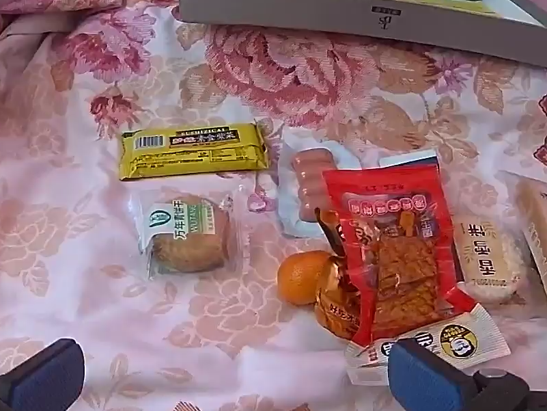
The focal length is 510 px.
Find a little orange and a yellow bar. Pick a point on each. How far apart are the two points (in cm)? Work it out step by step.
Little orange: pixel (303, 275), depth ≈ 28.5 cm
Yellow bar: pixel (194, 152), depth ≈ 37.2 cm
Difference in the image plane ≈ 10.6 cm
Depth difference = 37.2 − 28.5 = 8.7 cm
Distance = √(difference in the image plane² + depth difference²) = √(10.6² + 8.7²) = 13.7 cm
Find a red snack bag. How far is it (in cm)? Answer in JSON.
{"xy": [395, 251], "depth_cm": 28.3}
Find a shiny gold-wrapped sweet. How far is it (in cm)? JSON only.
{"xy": [334, 299], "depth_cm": 27.2}
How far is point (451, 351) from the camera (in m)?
0.23
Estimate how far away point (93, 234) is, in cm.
31.1
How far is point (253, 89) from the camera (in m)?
0.42
